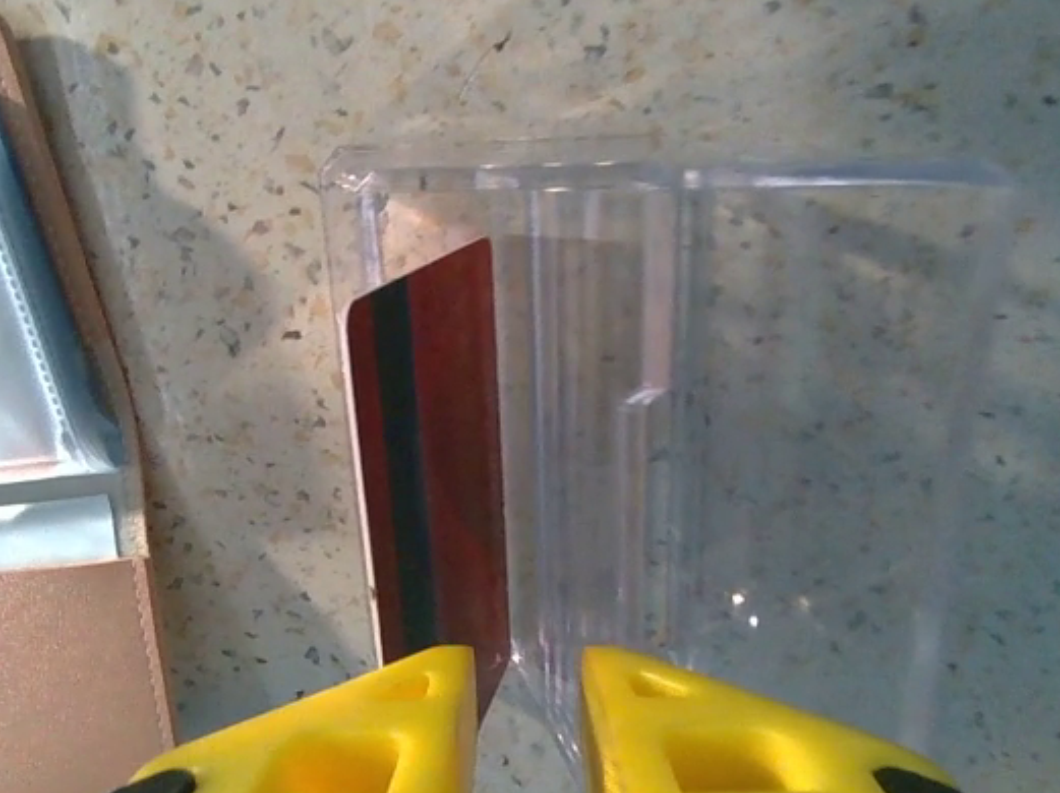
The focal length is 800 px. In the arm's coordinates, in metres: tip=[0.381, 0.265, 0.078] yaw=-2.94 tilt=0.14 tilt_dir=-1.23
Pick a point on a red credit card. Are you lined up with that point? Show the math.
Red credit card: pixel (436, 462)
Spot straight below the gripper: (531, 463)
Offset right in the image ≈ -0.015 m
Offset up in the image ≈ 0.013 m
Image right, in the arm's axes = (cos(yaw), sin(yaw)) = (cos(-2.94), sin(-2.94)) = (-0.980, -0.200)
Image up, in the arm's axes = (-sin(yaw), cos(yaw)) = (0.200, -0.980)
Move = offset right × image right + offset up × image up = -0.015 × (-0.980, -0.200) + 0.013 × (0.200, -0.980) = (0.017, -0.010) m
Goal = tip + move = (0.381, 0.265) + (0.017, -0.010) = (0.398, 0.255) m
Length of the move = √(0.017² + (-0.010)²) = 0.01972 m
Lined up (within 0.02 m)? 0.01972 < 0.02, so yes
